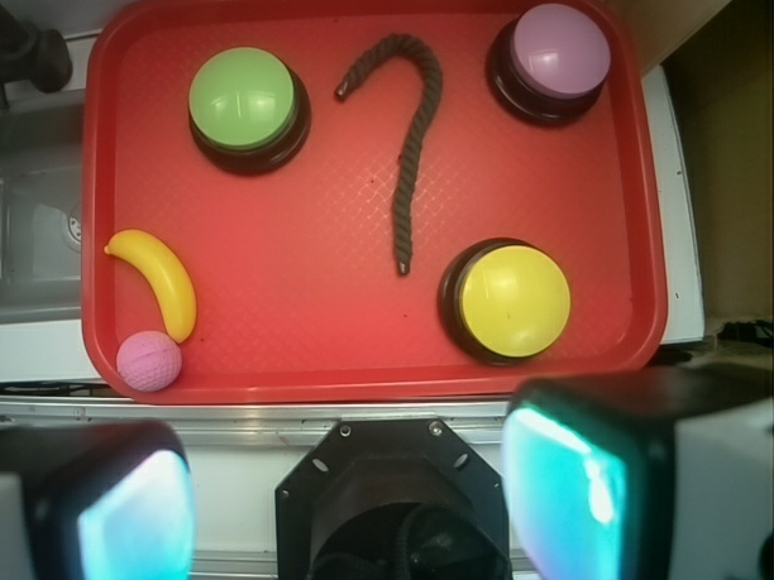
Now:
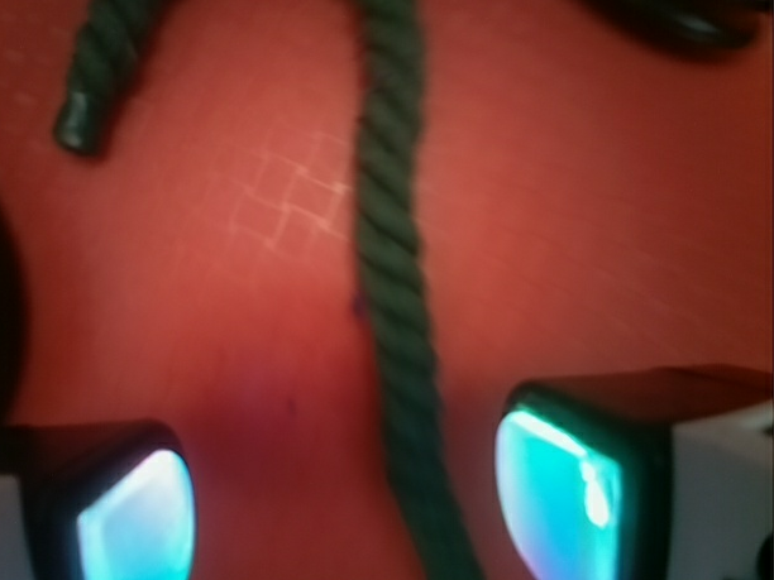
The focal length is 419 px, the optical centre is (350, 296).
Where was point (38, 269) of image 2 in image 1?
[315, 124]
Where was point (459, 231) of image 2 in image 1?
[435, 153]
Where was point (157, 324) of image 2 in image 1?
[342, 149]
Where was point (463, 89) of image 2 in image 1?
[450, 116]
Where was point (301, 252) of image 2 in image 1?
[388, 144]
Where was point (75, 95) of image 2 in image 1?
[344, 83]
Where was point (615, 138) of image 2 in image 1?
[494, 143]
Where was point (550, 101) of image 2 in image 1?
[476, 127]
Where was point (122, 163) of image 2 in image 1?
[348, 105]
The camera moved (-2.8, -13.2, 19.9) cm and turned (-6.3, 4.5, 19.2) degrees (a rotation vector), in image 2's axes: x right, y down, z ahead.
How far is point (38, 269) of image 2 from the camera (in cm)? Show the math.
Same point in image 1: (315, 124)
Lens distortion: too large to triangulate
Estimated depth ≈ 8.3 cm
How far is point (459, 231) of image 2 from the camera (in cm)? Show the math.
Same point in image 1: (435, 153)
Lens distortion: small
Without the rotation = (435, 153) rotated by (6.3, -4.5, -19.2) degrees = (344, 86)
Disparity in y = 86 - 231 = -145 px
Pixels from centre = 86 - 296 = -210 px
Depth = (focal length × move down - pixels from centre × move ahead) / disparity = (419 × (-13.2) - (-210) × 19.9) / (-145) = (-5530.8 - (-4179)) / (-145) = -1351.8 / (-145) = 9.3 cm
